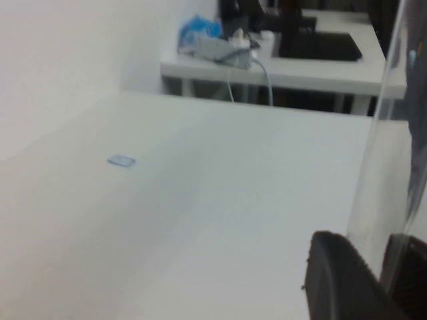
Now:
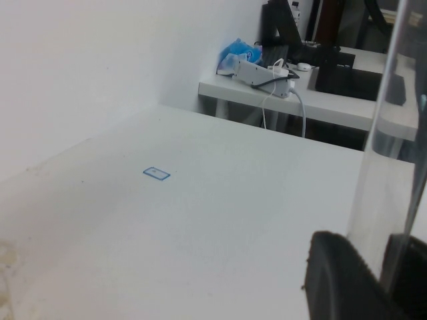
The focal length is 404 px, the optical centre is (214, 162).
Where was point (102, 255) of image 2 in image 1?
[69, 251]
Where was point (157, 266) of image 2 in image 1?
[126, 255]
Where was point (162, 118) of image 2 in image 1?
[125, 104]
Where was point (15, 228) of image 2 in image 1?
out of view
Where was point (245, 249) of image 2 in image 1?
[215, 226]
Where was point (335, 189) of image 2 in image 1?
[303, 154]
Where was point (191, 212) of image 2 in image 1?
[159, 196]
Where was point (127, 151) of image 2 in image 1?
[89, 142]
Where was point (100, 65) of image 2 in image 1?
[49, 56]
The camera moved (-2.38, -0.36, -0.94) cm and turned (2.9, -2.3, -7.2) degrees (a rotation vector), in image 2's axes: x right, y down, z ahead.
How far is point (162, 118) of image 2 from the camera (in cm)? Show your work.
Same point in image 1: (125, 104)
Lens distortion: small
Without the rotation = (125, 104) rotated by (-2.9, 2.3, 7.2) degrees = (149, 116)
Disparity in x = 149 - 162 = -13 px
Pixels from centre = 149 - 214 = -65 px
Depth = (focal length * move right - pixels from centre * move ahead) / disparity = (404 * (-2.38) - (-65) * (-0.94)) / (-13) = (-961.52 - 61.1) / (-13) = -1022.62 / (-13) = 78.7 cm
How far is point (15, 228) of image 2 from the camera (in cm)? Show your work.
Same point in image 1: out of view, so can't triangulate
Estimated depth ~ 44.0 cm
